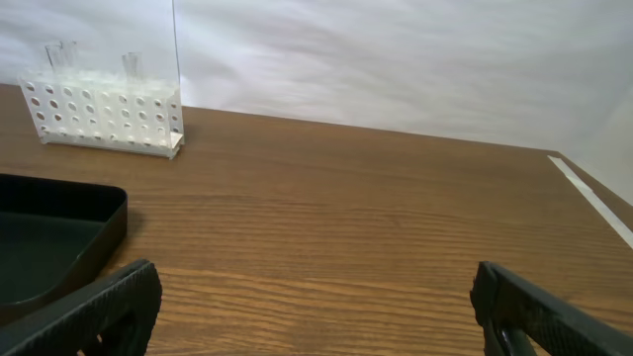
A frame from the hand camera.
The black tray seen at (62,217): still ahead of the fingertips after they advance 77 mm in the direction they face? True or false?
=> True
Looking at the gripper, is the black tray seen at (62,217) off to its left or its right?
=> I'm going with left.
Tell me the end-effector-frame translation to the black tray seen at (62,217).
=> It's 260 mm left, 113 mm down and 192 mm forward in the gripper's frame.
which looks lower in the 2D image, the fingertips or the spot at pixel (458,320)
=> In the 2D image, the spot at pixel (458,320) appears lower than the fingertips.
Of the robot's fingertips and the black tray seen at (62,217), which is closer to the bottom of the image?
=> The robot's fingertips are closer to the bottom edge than the black tray seen at (62,217).
